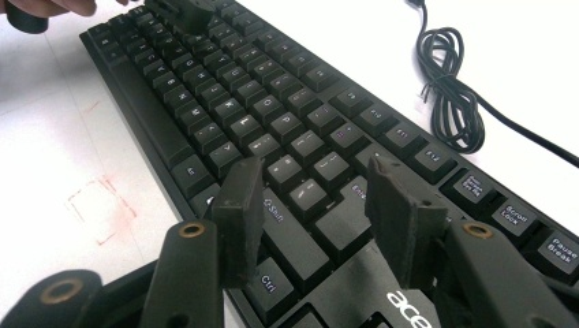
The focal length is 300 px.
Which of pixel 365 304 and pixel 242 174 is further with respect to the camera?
pixel 365 304

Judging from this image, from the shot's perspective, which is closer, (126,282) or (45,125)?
(126,282)

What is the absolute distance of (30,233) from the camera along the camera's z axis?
164 millimetres

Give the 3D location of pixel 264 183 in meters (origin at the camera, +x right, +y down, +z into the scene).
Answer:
(-0.013, 0.011, 0.154)

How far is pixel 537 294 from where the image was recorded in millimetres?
51

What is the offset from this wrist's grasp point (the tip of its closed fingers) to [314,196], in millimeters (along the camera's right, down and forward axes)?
(3, 9, 28)

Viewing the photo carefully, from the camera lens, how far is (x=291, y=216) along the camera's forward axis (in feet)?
0.45

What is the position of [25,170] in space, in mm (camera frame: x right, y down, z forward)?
(-171, 4, 191)

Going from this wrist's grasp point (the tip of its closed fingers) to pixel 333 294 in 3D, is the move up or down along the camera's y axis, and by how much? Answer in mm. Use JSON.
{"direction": "down", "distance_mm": 46}

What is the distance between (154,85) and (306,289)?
16.5 cm

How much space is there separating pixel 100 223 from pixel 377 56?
218 millimetres

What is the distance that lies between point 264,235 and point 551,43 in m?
0.26

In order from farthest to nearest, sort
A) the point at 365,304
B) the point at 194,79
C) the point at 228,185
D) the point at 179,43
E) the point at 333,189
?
the point at 179,43 → the point at 194,79 → the point at 333,189 → the point at 365,304 → the point at 228,185

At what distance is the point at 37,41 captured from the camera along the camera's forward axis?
28.0cm

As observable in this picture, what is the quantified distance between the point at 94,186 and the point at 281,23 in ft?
0.64

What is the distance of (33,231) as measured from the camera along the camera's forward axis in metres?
0.17

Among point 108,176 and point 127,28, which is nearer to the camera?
point 108,176

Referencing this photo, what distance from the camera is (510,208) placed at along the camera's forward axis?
12.7 centimetres

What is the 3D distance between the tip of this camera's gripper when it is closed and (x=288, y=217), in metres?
0.03

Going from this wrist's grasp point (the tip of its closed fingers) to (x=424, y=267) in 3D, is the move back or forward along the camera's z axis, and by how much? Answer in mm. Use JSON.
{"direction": "back", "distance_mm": 38}

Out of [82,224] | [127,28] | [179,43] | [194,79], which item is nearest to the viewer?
[82,224]

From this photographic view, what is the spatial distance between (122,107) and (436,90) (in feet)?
0.69

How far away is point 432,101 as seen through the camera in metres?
0.20

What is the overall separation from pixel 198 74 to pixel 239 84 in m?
0.03

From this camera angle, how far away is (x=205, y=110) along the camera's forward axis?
0.19 metres

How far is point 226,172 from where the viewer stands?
155 millimetres

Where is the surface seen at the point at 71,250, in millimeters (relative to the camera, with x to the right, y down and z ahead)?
(-116, 46, 157)
